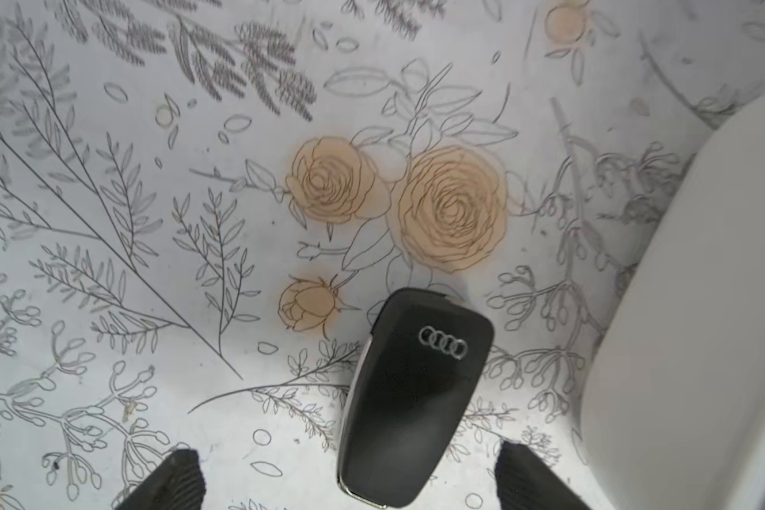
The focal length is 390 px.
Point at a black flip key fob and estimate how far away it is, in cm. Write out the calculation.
Position in the image: (422, 361)
Edge pixels: (365, 501), (447, 299)
Size in the image = √((447 - 365)² + (501 - 299)²) = 218 px
Actual size ≈ 6.5 cm
Distance from the camera = focal length × actual size / size in the image = 390 × 6.5 / 218 = 11.6 cm
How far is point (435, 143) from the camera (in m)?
0.128
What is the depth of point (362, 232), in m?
0.130
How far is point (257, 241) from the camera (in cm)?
13.0
